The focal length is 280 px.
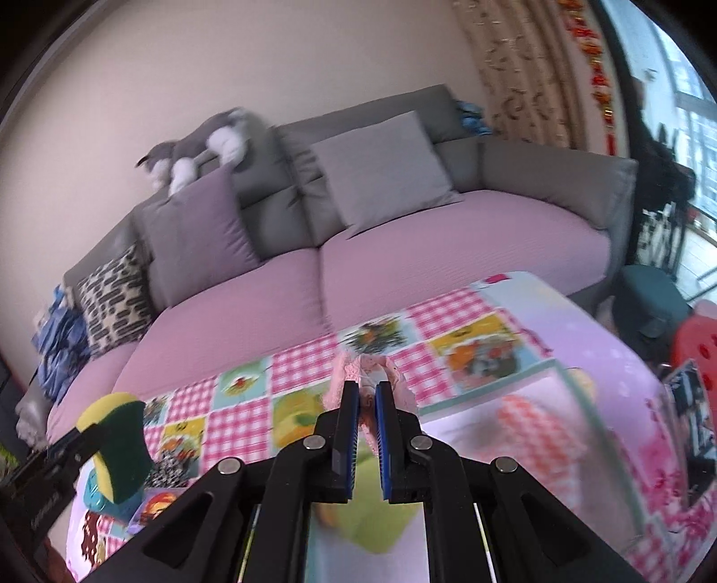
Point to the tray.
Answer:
(578,386)

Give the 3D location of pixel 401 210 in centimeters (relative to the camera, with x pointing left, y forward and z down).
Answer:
(-11.9, 80.8, -33.0)

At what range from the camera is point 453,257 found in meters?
0.569

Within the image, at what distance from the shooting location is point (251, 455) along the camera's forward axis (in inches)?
12.31

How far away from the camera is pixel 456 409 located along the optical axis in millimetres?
274

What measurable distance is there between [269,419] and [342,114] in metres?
1.104

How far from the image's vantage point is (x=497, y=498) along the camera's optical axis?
0.186 feet

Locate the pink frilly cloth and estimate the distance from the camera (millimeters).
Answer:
(358, 372), 130 millimeters

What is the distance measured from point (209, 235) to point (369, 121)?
0.732 m

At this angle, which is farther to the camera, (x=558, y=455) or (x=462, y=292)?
(x=462, y=292)

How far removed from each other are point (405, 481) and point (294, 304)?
23.16 inches

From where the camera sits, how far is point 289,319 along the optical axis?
22.89 inches

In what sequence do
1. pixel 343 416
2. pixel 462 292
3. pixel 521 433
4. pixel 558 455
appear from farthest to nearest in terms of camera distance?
pixel 462 292 > pixel 521 433 > pixel 558 455 > pixel 343 416

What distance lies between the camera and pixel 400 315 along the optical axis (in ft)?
1.476

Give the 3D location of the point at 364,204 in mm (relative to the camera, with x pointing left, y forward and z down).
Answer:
(-3, 818, -354)

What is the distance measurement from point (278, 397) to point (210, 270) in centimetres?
63.5

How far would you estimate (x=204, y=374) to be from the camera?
503 mm

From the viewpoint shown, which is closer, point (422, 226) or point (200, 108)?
point (422, 226)

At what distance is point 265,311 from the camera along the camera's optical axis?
62.5 cm
